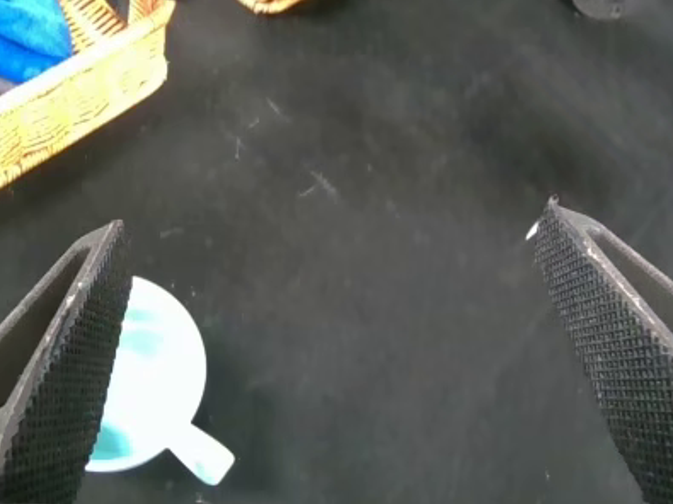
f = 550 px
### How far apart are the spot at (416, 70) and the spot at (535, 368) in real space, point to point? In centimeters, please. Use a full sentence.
In the real scene, the spot at (416, 70) and the spot at (535, 368) are separated by 25.4 centimeters, point to point.

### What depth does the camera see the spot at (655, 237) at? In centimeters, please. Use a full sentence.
The estimated depth of the spot at (655, 237) from the camera is 47.2 centimeters.

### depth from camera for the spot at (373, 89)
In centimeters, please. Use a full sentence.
Looking through the camera, the spot at (373, 89) is about 44.4 centimeters away.

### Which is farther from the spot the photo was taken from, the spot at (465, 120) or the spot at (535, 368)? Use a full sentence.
Measured from the camera, the farther of the spot at (465, 120) and the spot at (535, 368) is the spot at (465, 120).

